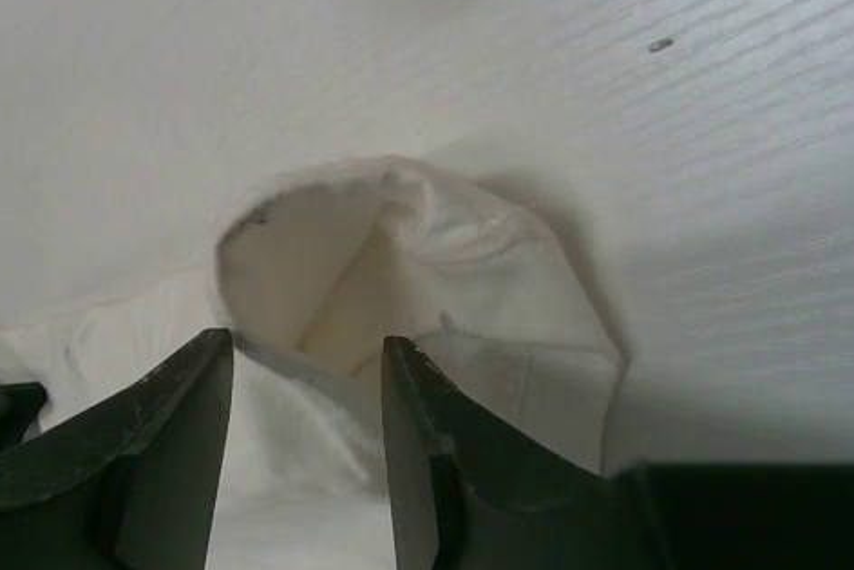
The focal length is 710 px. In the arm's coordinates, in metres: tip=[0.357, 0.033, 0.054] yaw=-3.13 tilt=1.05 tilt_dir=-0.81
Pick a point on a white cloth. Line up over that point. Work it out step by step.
White cloth: at (351, 256)
Going straight down, the gripper lands at: (414, 329)
Error right in the image ≈ -0.015 m
Error up in the image ≈ 0.016 m
Image right, in the arm's axes = (cos(yaw), sin(yaw)) = (cos(-3.13), sin(-3.13)) = (-1.000, -0.012)
Image up, in the arm's axes = (-sin(yaw), cos(yaw)) = (0.012, -1.000)
Move = error right × image right + error up × image up = -0.015 × (-1.000, -0.012) + 0.016 × (0.012, -1.000) = (0.015, -0.016) m
Goal = tip + move = (0.357, 0.033) + (0.015, -0.016) = (0.372, 0.017) m
Distance to move = √(0.015² + (-0.016)²) = 0.022 m
Lined up before the move (within 0.02 m)? 0.022 ≥ 0.02, so no
